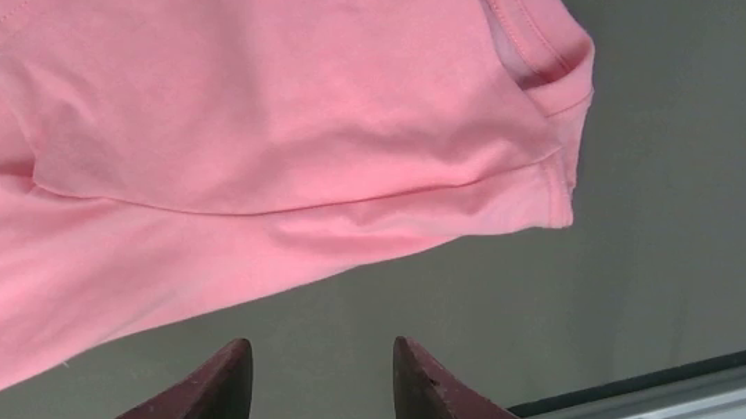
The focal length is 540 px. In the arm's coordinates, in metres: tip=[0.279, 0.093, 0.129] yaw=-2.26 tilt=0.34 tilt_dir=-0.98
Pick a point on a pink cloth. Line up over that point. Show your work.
Pink cloth: pixel (151, 132)
Going straight down, the gripper lands at: (299, 196)
Offset right in the picture ≈ -0.059 m
Offset up in the picture ≈ 0.029 m
Picture right, in the arm's axes = (cos(yaw), sin(yaw)) = (cos(-2.26), sin(-2.26)) = (-0.636, -0.772)
Picture up, in the arm's axes = (-sin(yaw), cos(yaw)) = (0.772, -0.636)
Move = offset right × picture right + offset up × picture up = -0.059 × (-0.636, -0.772) + 0.029 × (0.772, -0.636) = (0.060, 0.027) m
New position = tip + move = (0.279, 0.093) + (0.060, 0.027) = (0.339, 0.120) m
Distance to move = √(0.060² + 0.027²) = 0.066 m
Lined up before the move (within 0.02 m)? 0.066 ≥ 0.02, so no
